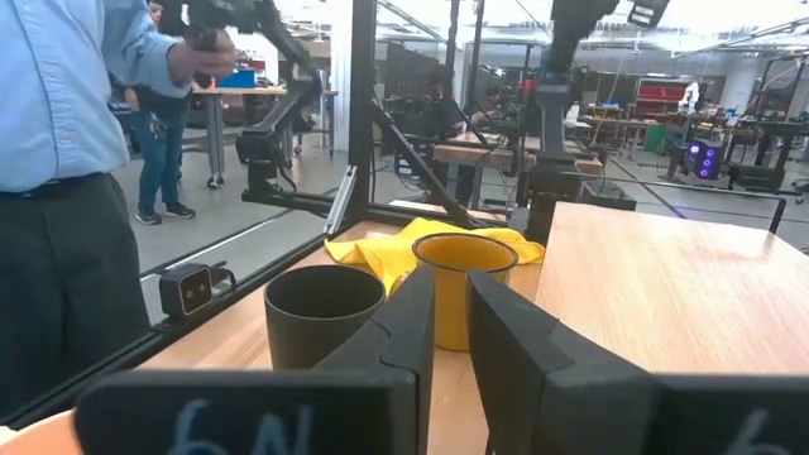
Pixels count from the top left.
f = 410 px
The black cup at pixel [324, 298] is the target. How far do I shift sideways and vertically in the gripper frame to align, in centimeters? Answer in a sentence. The alignment correction needed for the black cup at pixel [324, 298] in the end effector's frame is 6.7 cm left and 9.5 cm down.
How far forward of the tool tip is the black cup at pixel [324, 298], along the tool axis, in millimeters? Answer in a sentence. The axial distance from the jaws to the black cup at pixel [324, 298] is 163 mm.
